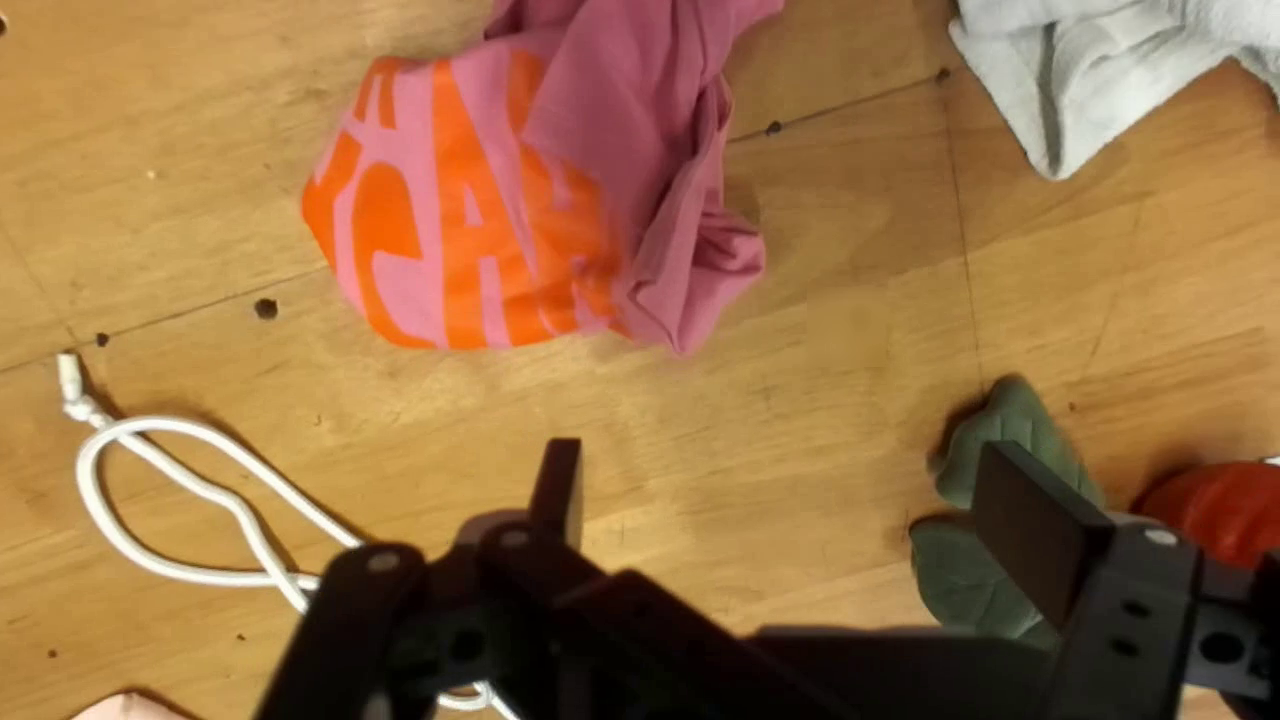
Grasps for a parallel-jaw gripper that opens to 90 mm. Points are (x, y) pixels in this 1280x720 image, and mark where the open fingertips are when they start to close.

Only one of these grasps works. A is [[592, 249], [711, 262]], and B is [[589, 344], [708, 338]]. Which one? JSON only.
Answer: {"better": "A", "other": "slips"}

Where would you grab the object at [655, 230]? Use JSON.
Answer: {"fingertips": [[550, 272], [747, 268]]}

